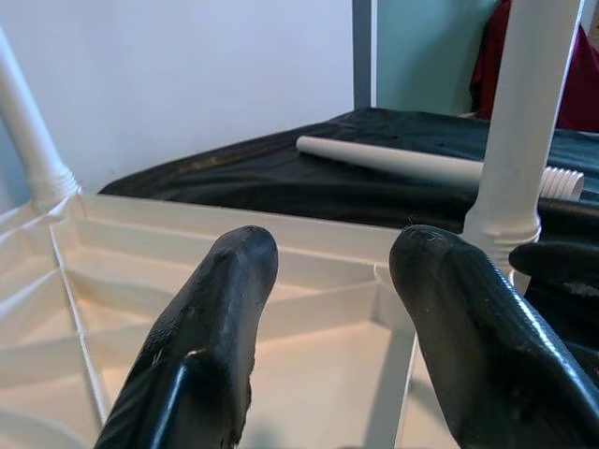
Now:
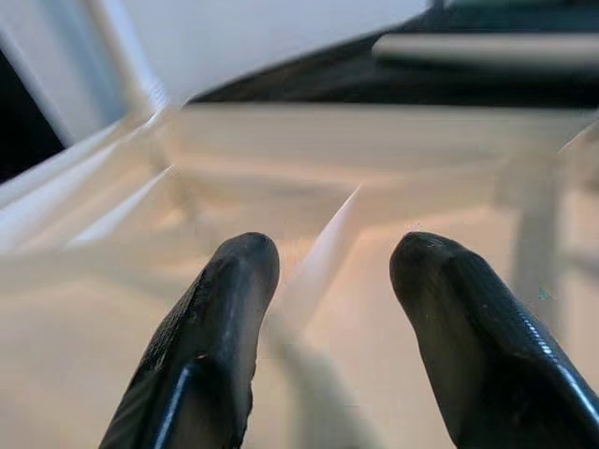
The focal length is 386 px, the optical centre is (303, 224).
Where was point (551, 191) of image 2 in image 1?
hidden
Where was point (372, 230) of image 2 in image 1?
hidden
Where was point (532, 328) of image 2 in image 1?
on the gripper
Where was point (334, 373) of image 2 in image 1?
out of view
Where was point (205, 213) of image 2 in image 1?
[94, 320]
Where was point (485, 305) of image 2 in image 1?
on the gripper
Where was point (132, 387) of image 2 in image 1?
on the gripper
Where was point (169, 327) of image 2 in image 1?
on the gripper
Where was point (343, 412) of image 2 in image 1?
out of view
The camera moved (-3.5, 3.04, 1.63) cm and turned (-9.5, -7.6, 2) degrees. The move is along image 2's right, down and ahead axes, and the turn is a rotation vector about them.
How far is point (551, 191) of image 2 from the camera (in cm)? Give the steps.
Same point in image 1: hidden, so can't triangulate
Estimated depth ≈ 20.4 cm
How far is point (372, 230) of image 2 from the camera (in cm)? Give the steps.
Same point in image 1: hidden, so can't triangulate
Estimated depth ≈ 20.8 cm
